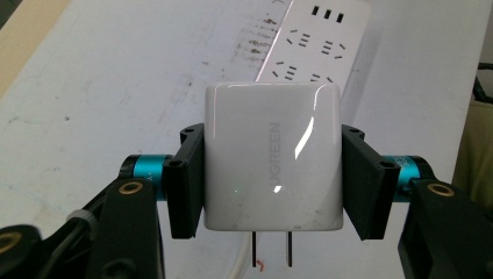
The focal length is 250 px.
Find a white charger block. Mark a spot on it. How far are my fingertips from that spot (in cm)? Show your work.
Where the fingertips would meet: at (268, 156), depth ≈ 11.4 cm
White charger block: at (274, 164), depth ≈ 9.1 cm
Ahead = object depth − fingertip depth = 9.1 − 11.4 = -2.3 cm
Right of the fingertips ≈ 0.1 cm
Down from the fingertips ≈ 0.2 cm
Total distance = √(ahead² + right² + down²) = √((-2.3)² + 0.1² + 0.2²) = 2.3 cm
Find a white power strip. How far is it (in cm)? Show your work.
Pixel: (314, 49)
Opposite edges: (279, 30), (355, 56)
Apparent size = √((355 − 279)² + (56 − 30)²) = 80 px
Real size ≈ 8.4 cm
Distance from the camera = focal length × real size ÷ apparent size = 250 × 8.4 ÷ 80 = 26.2 cm
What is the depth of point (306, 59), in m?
0.26
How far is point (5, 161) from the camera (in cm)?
28.3
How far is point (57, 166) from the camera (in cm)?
27.7
